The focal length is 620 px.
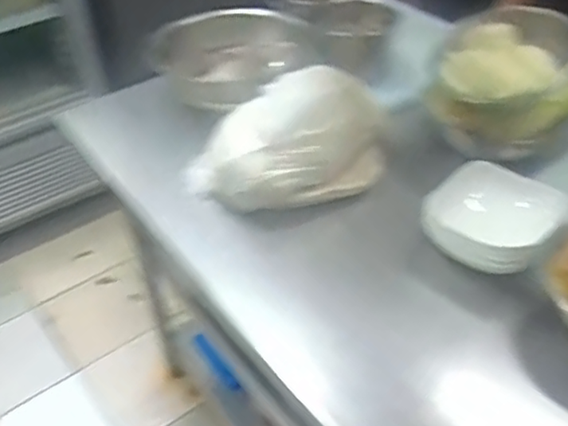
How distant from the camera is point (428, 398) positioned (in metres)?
0.74

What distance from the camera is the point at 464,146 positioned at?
964 mm

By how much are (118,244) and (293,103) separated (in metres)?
1.16

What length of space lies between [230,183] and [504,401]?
45.7 cm

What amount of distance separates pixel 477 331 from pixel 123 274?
1.32 meters

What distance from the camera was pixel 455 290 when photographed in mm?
783

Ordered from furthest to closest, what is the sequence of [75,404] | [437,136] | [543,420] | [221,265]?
[75,404] → [437,136] → [221,265] → [543,420]

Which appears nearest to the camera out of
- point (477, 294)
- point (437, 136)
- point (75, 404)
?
point (477, 294)

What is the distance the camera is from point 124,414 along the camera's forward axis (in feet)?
5.50

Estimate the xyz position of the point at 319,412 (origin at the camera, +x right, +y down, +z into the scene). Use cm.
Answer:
(3.8, 21.6, 67.2)

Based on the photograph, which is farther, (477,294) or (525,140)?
(525,140)

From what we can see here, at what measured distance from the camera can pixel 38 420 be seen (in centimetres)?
157.7

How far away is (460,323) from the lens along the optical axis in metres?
0.77

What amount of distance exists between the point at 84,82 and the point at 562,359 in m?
1.69

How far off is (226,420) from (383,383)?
79.7 cm

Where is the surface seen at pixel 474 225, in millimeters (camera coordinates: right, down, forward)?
(251, 17, 830)

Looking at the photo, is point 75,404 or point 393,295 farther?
point 75,404

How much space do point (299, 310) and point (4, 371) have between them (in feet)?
4.03

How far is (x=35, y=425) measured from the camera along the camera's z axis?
1571 millimetres

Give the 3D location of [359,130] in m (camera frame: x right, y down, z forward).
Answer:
(0.113, -0.123, 0.936)

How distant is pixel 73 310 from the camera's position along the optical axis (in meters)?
1.84

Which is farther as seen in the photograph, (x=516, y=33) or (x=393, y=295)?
(x=516, y=33)

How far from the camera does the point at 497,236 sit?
82.3 centimetres
